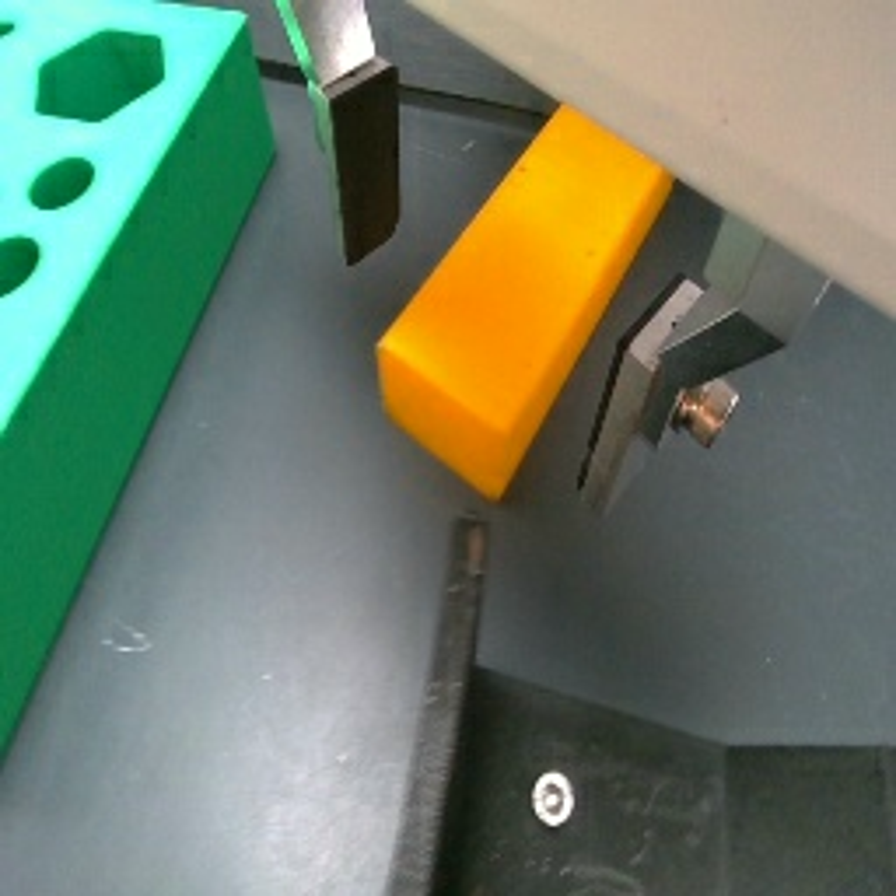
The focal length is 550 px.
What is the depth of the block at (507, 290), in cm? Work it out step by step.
True size ≈ 5.5 cm
Edges: (444, 255), (588, 335)
Apparent size = √((588 − 444)² + (335 − 255)²) = 165 px
Depth = focal length × true size / apparent size = 550 × 5.5 / 165 = 18.3 cm
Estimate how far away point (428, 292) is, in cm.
18.6
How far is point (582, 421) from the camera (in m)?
0.202
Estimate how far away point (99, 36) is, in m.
0.229
